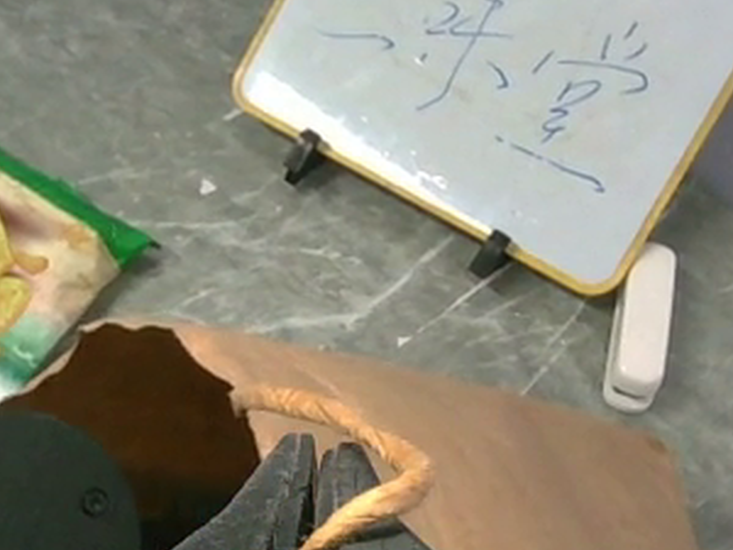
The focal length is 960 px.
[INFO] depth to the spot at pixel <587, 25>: 61.6 centimeters
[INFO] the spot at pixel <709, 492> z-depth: 54.4 centimeters
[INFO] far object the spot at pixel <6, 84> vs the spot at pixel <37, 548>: the spot at pixel <6, 84>
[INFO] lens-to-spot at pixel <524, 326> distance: 60.7 centimeters
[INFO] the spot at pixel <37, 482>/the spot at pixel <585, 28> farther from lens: the spot at pixel <585, 28>
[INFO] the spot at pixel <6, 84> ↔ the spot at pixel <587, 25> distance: 42.2 centimeters
